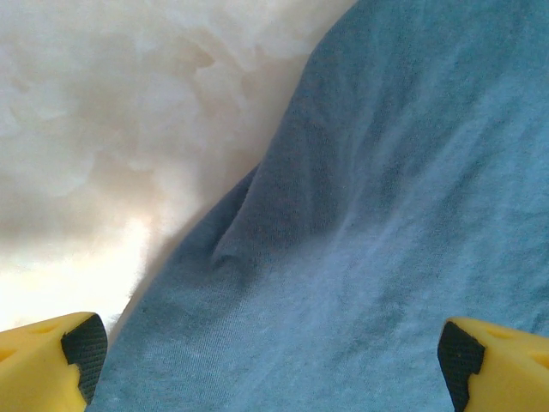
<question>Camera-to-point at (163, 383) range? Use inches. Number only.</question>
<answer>5.4</answer>
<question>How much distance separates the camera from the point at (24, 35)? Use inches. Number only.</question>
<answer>4.1</answer>
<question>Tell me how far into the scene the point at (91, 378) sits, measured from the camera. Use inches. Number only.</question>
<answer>3.5</answer>
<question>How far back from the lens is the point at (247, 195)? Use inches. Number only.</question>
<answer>5.1</answer>
